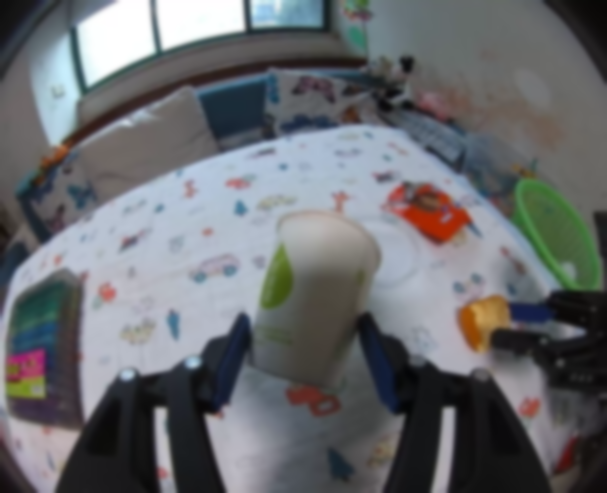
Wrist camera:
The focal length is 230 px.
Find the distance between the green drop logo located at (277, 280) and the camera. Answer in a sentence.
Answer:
It's roughly 11.0 centimeters from the lens.
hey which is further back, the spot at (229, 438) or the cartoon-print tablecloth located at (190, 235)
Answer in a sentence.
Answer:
The cartoon-print tablecloth located at (190, 235) is further.
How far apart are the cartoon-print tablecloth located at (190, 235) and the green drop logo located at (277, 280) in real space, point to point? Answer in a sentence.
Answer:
They're about 19.4 centimeters apart.
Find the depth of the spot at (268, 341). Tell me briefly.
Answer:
Approximately 9.9 centimeters.
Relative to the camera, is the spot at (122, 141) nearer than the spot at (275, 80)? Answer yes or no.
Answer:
Yes
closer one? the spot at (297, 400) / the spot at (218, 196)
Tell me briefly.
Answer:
Closer: the spot at (297, 400)
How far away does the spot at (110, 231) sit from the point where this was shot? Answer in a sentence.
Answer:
That's 27.4 centimeters.
